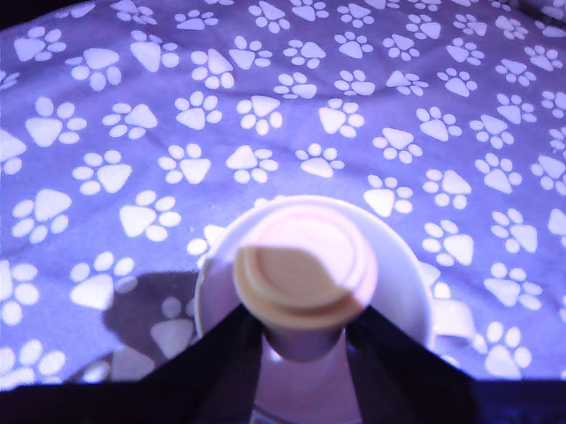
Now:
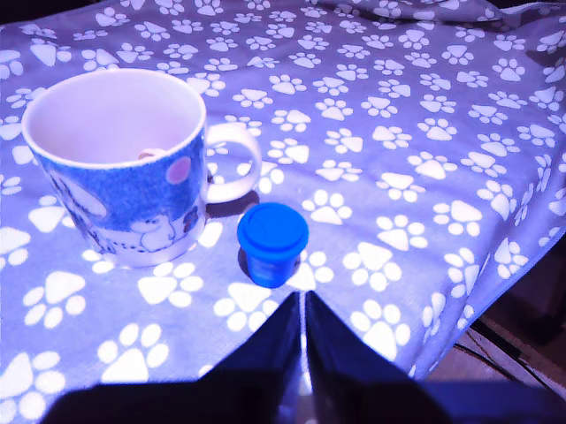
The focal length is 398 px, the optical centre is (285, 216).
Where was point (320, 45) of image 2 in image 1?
[474, 57]
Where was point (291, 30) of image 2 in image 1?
[437, 27]
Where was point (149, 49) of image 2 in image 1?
[267, 46]
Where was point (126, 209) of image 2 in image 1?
out of view
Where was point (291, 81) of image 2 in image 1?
[443, 119]
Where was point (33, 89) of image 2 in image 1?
[133, 106]
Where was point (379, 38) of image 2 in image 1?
[546, 52]
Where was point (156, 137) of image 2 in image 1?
hidden
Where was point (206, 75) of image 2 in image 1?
[341, 104]
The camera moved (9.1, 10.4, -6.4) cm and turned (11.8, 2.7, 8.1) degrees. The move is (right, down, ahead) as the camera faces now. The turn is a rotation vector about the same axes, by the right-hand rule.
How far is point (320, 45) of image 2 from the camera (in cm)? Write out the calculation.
Match in image 1: (474, 57)
Lens distortion: small
Corrected for the turn = (474, 57) rotated by (-11.8, -2.7, -8.1) degrees = (424, 127)
Disparity in x = 424 − 320 = 104 px
Pixels from centre = 424 − 285 = 139 px
Depth = (focal length × move right − pixels from centre × move ahead) ÷ disparity = (398 × 9.1 − 139 × (-6.4)) ÷ 104 = (3621.8 − (-889.6)) ÷ 104 = 4511.4 ÷ 104 = 43.4 cm
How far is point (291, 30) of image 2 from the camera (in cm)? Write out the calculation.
Match in image 1: (437, 27)
Lens distortion: small
Corrected for the turn = (437, 27) rotated by (-11.8, -2.7, -8.1) degrees = (386, 105)
Disparity in x = 386 − 291 = 95 px
Pixels from centre = 386 − 285 = 101 px
Depth = (focal length × move right − pixels from centre × move ahead) ÷ disparity = (398 × 9.1 − 101 × (-6.4)) ÷ 95 = (3621.8 − (-646.4)) ÷ 95 = 4268.2 ÷ 95 = 44.9 cm
